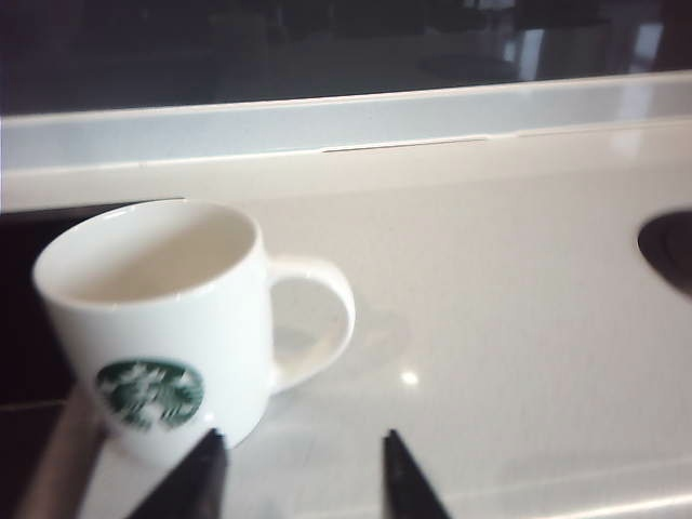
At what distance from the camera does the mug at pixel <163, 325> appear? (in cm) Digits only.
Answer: 16.7
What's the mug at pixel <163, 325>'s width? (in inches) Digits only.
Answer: 3.7
